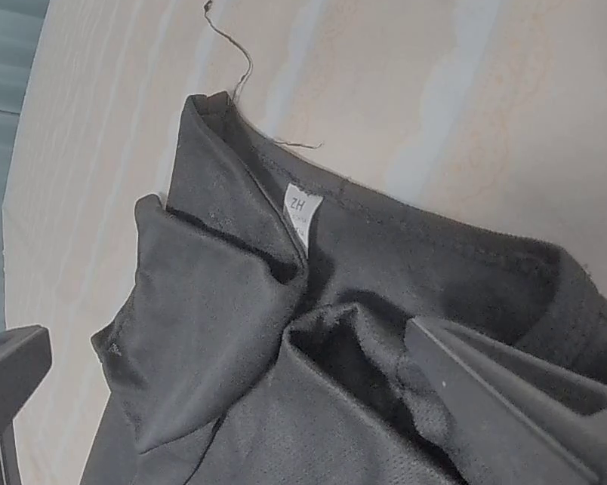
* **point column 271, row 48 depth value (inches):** 6.7
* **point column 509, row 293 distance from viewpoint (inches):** 4.0
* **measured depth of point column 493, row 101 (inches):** 4.1
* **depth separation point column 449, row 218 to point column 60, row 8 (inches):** 21.4
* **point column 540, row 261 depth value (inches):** 3.8
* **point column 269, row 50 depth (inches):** 6.7
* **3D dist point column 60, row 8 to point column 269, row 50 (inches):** 32.9
